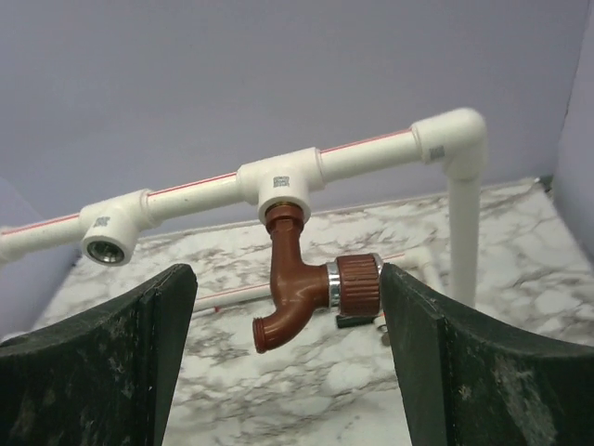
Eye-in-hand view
The surface at column 541, row 273 appears at a camera distance of 22.6 inches.
The surface at column 186, row 128 sits 28.2 inches from the camera.
Straight-line distance, the reddish-brown faucet at column 299, row 283 to the surface at column 186, row 128: 23.6 inches.
The estimated depth of the reddish-brown faucet at column 299, row 283 from the camera is 8.2 inches.
Comparing the surface at column 62, row 211 and the surface at column 510, row 207, the more distant object is the surface at column 62, row 211.
The surface at column 510, row 207 lies at a distance from the surface at column 541, row 273 of about 6.2 inches.
Of the surface at column 539, row 255 and the surface at column 7, row 173, the one nearer the lens is the surface at column 539, row 255.
In this image, the depth of the surface at column 294, row 411 is roughly 20.8 inches.
